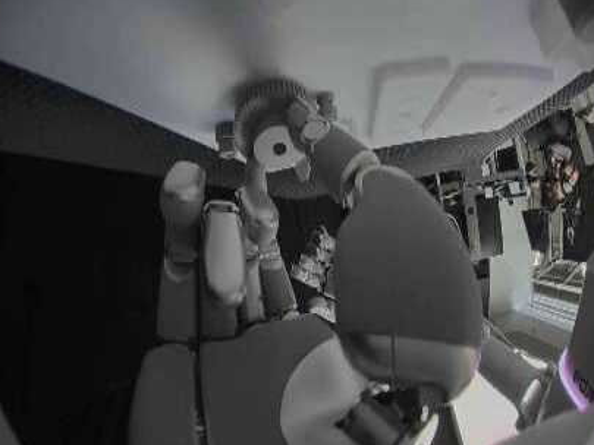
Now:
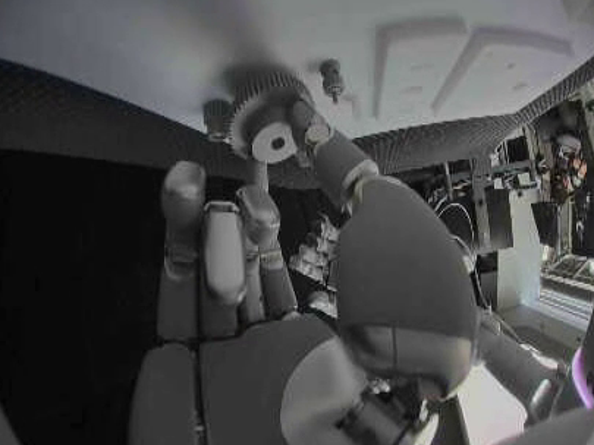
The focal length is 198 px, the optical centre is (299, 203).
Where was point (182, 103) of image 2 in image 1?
[194, 122]
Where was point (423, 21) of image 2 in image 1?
[413, 61]
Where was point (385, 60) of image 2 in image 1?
[378, 93]
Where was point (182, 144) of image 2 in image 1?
[188, 156]
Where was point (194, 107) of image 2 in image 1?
[204, 126]
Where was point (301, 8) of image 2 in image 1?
[308, 51]
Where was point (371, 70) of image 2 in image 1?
[366, 100]
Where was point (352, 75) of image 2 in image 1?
[349, 103]
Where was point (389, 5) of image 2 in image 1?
[384, 49]
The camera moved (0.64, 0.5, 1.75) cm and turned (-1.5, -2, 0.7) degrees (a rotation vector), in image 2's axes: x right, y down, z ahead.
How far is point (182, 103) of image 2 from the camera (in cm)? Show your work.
Match in image 1: (194, 122)
Lens distortion: too large to triangulate
Depth: about 12.3 cm
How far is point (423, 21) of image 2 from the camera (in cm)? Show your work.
Match in image 1: (413, 61)
Lens distortion: too large to triangulate
Depth: about 7.8 cm
